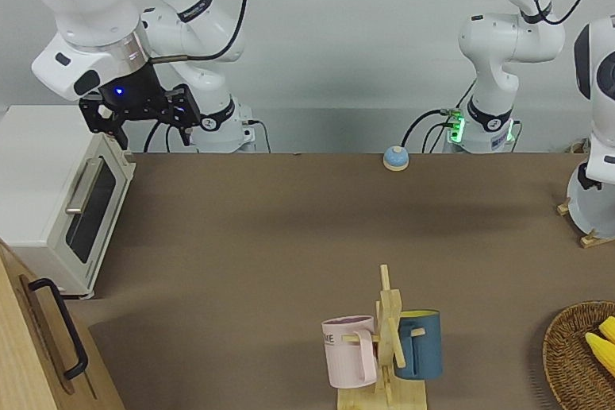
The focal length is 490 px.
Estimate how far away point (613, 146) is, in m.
0.732
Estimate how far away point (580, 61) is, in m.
0.698
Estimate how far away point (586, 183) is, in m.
0.877
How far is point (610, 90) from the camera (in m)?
0.629
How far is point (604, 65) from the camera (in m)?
0.633
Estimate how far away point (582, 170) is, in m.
0.855
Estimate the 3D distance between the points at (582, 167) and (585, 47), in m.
0.230
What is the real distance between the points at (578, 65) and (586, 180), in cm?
23.8
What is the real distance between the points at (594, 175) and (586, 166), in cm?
10.2
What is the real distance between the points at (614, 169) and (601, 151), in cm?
3.5
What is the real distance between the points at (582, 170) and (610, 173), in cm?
11.8
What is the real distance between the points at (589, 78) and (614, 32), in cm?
6.4
